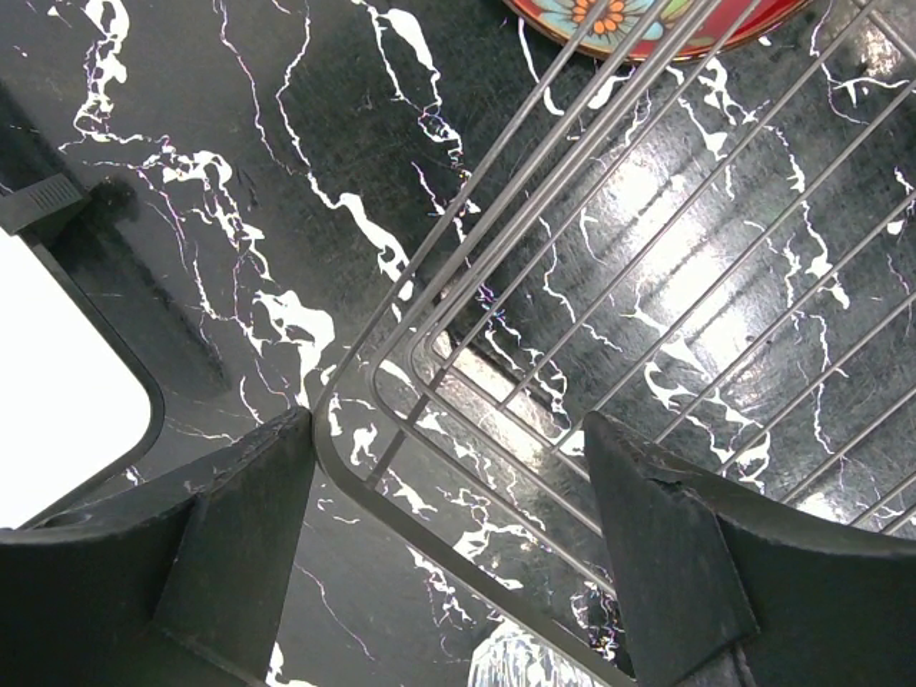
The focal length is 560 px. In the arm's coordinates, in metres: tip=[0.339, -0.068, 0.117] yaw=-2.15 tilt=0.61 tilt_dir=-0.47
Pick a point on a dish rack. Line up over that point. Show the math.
Dish rack: at (421, 351)
Going straight down, the gripper lands at: (472, 331)
Offset right in the image ≈ -0.024 m
Offset up in the image ≈ -0.009 m
Image right, in the arm's axes = (cos(yaw), sin(yaw)) = (cos(-2.15), sin(-2.15)) = (-0.547, -0.837)
Image up, in the arm's axes = (-sin(yaw), cos(yaw)) = (0.837, -0.547)
Move = offset right * image right + offset up * image up = -0.024 * (-0.547, -0.837) + (-0.009) * (0.837, -0.547) = (0.006, 0.025) m
Target = tip + move = (0.339, -0.068) + (0.006, 0.025) = (0.345, -0.043) m
Distance to move = sqrt(0.006^2 + 0.025^2) = 0.026 m
Lined up to begin with (within 0.02 m)? 0.026 >= 0.02, so no
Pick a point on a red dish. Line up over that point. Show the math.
Red dish: at (611, 27)
Going straight down, the gripper lands at: (472, 331)
Offset right in the image ≈ 0.049 m
Offset up in the image ≈ 0.119 m
Image right, in the arm's axes = (cos(yaw), sin(yaw)) = (cos(-2.15), sin(-2.15)) = (-0.547, -0.837)
Image up, in the arm's axes = (-sin(yaw), cos(yaw)) = (0.837, -0.547)
Move = offset right * image right + offset up * image up = 0.049 * (-0.547, -0.837) + 0.119 * (0.837, -0.547) = (0.073, -0.106) m
Target = tip + move = (0.339, -0.068) + (0.073, -0.106) = (0.412, -0.174) m
Distance to move = sqrt(0.073^2 + (-0.106)^2) = 0.129 m
Lined up to begin with (within 0.02 m)? 0.129 >= 0.02, so no
